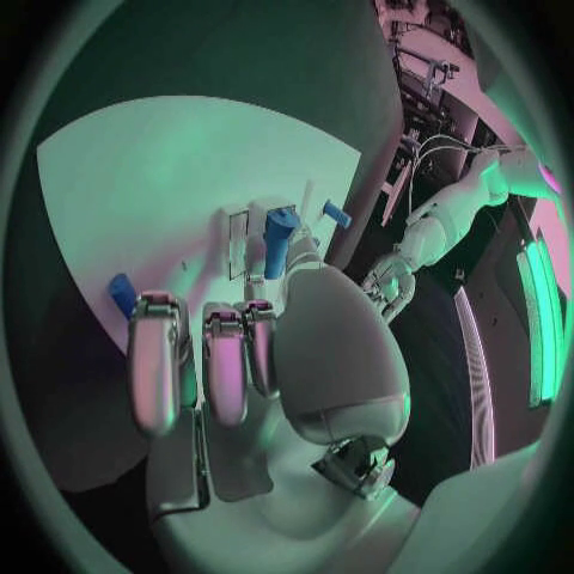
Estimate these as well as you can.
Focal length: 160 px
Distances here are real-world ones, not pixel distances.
A straight line from the spot at 240,220 to the spot at 170,221 would be 2.2 inches long.
The nearer to the camera, of the spot at 390,142 and the spot at 256,223, is the spot at 256,223.
The estimated depth of the spot at 331,191 from the camera is 9.4 inches.
In this image, the depth of the spot at 184,294 is roughly 5.0 inches.
The z-distance from the camera to the spot at 240,220 is 4.9 inches.
The spot at 286,116 sits 4.4 inches from the camera.
The range from the camera to the spot at 170,221 is 3.6 inches.
